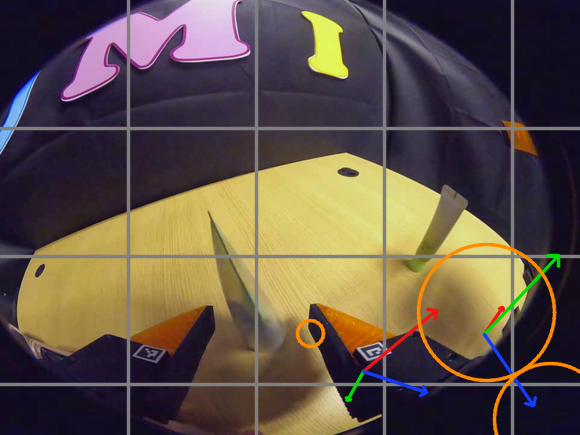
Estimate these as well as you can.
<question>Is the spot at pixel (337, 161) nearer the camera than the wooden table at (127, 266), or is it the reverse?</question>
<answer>The wooden table at (127, 266) is nearer.</answer>
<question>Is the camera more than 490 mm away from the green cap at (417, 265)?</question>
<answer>Nope</answer>
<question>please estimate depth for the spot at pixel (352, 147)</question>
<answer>I'd say 556 mm.</answer>
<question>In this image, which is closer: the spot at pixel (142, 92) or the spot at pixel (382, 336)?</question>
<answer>The spot at pixel (382, 336), it seems.</answer>
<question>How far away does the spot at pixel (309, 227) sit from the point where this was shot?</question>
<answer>Its depth is about 287 mm.</answer>
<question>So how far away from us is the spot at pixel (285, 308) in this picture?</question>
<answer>Close to 173 mm.</answer>
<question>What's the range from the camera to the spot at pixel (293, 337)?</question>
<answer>It's 146 mm away.</answer>
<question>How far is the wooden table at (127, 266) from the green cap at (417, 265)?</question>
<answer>Around 406 mm.</answer>
